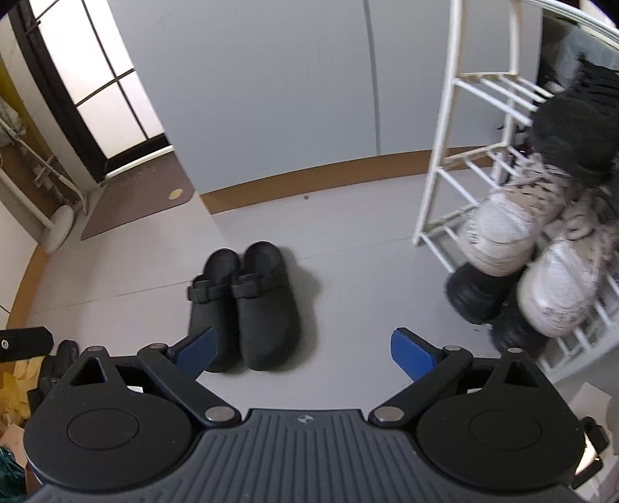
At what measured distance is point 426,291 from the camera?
1.845 feet

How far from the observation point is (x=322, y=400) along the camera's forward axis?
47.4cm

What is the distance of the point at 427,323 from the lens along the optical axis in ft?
1.712

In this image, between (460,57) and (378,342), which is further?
(378,342)

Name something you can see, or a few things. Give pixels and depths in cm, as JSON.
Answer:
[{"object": "white shoe rack", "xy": [441, 155], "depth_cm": 44.3}]

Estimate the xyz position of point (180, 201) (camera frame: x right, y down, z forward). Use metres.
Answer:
(-0.437, -0.206, 0.905)

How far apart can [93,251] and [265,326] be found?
83.1cm

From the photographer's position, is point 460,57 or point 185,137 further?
point 185,137

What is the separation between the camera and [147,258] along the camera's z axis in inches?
30.48

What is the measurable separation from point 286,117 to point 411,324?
520 mm

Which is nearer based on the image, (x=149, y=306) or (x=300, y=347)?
(x=300, y=347)

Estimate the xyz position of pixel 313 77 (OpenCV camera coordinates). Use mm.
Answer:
(13, -391, 519)

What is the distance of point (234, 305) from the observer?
0.563 meters

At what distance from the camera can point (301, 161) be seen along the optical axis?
2.293 feet

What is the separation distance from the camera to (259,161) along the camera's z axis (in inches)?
26.91

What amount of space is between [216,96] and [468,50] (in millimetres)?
588

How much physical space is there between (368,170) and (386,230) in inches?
7.59

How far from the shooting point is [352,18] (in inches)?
16.15
